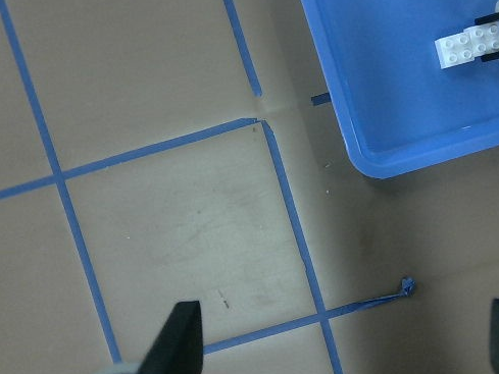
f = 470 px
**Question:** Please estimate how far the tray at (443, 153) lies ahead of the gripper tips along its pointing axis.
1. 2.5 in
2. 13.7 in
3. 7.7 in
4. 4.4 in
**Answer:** 2

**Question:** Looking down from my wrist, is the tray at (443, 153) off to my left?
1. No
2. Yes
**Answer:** 1

